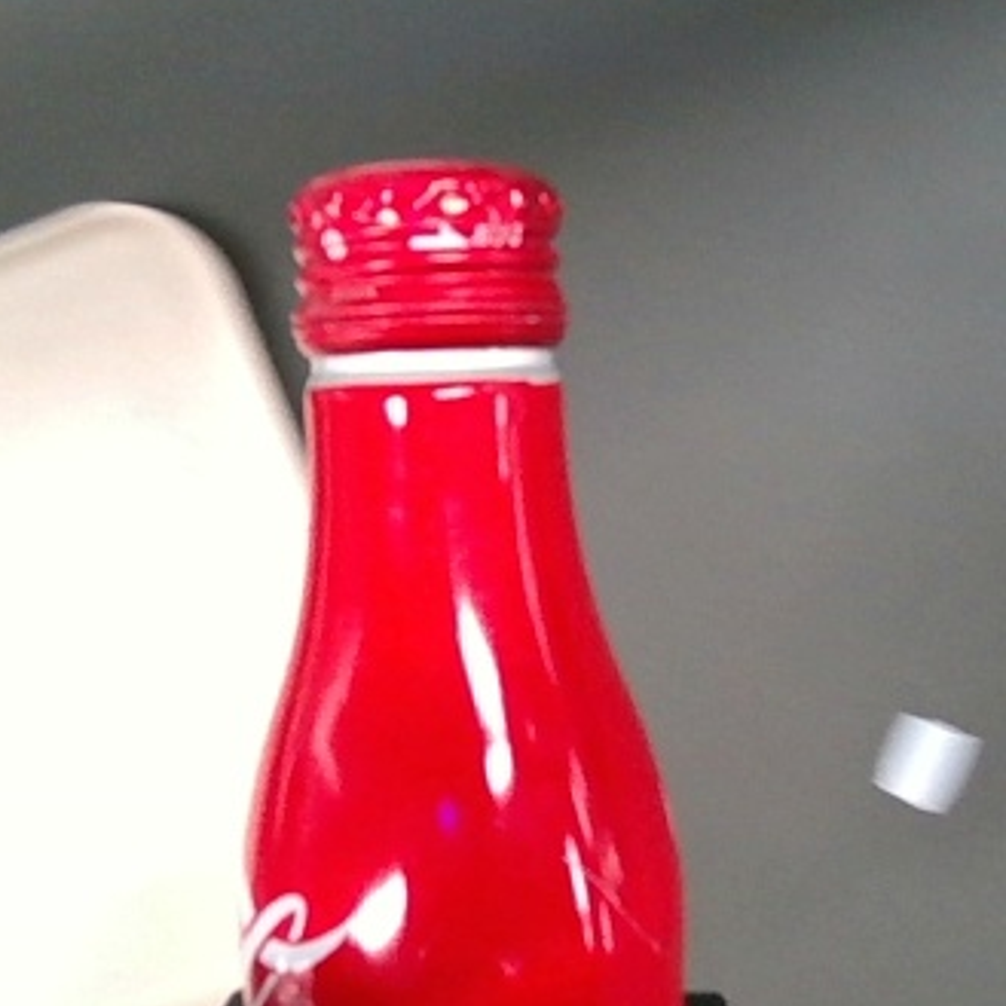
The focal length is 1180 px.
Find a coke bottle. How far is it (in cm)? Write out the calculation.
Location: (466, 958)
Edges: (264, 770), (655, 770)
Apparent span = 655 - 264 = 391 px
Real span ~ 4.3 cm
Depth = focal length * real span / apparent span = 1180 * 4.3 / 391 = 13.0 cm
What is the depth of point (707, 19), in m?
0.35
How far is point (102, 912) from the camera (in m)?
0.41
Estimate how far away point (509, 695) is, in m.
0.12
